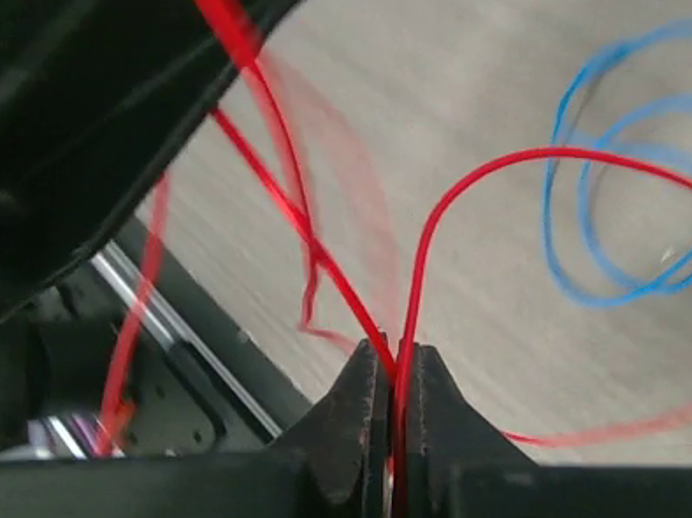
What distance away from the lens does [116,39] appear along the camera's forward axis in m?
0.082

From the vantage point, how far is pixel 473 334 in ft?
1.071

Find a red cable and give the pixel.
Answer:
(624, 160)

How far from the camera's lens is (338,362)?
0.370m

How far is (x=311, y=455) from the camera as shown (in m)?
0.084

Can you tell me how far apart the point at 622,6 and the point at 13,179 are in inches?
11.03

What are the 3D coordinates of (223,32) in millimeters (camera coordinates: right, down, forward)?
(-15, -29, 90)

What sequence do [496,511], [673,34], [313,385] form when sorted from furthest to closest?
[313,385] → [673,34] → [496,511]

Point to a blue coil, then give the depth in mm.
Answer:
[641, 192], 284 mm

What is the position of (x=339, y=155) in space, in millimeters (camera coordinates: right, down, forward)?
(-3, -56, 374)

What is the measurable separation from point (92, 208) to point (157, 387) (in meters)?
0.367

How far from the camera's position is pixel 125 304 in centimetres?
46.0

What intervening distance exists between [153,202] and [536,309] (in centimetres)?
26.2

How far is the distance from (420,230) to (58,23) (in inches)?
10.88

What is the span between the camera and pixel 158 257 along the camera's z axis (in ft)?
1.491

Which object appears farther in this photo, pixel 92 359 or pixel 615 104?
pixel 92 359

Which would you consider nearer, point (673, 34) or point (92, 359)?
point (673, 34)

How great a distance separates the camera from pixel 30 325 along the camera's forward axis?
0.403m

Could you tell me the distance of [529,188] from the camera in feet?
1.026
